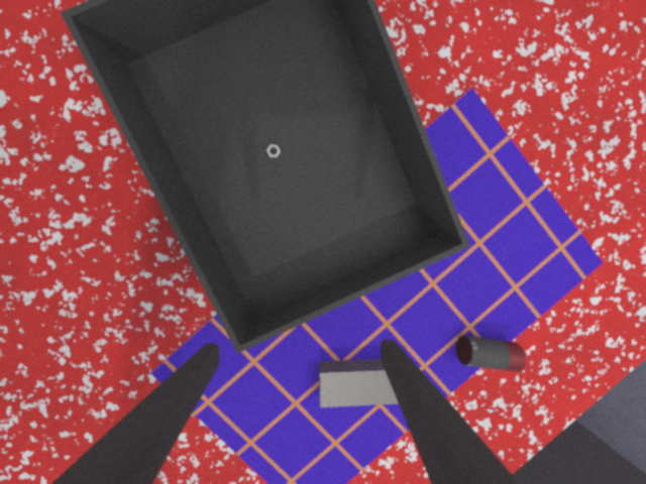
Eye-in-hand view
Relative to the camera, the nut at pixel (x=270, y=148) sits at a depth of 228 millimeters.
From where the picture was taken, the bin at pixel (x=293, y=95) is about 230 millimeters away.
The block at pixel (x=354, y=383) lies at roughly 241 millimeters from the camera.
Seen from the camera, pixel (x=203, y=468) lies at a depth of 263 millimeters.
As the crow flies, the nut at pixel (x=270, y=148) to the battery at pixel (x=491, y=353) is 258 millimeters.
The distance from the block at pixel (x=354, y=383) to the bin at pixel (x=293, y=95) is 252 millimeters.
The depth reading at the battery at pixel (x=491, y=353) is 240 millimeters.
